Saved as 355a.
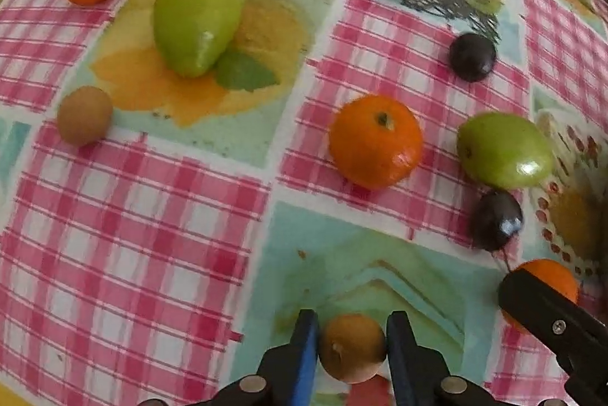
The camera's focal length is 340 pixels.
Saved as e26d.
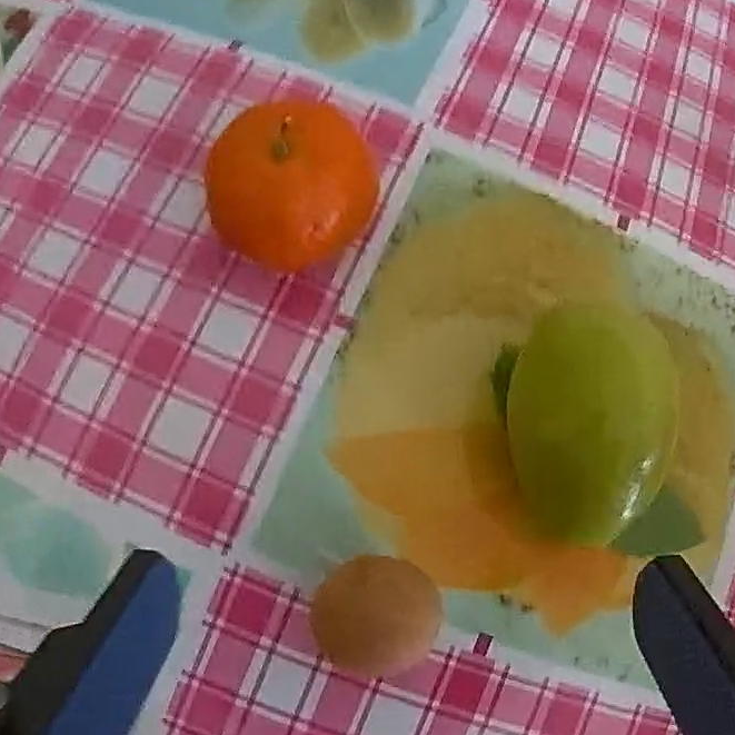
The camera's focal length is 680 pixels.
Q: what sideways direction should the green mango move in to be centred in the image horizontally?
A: left
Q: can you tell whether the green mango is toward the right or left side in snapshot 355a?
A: left
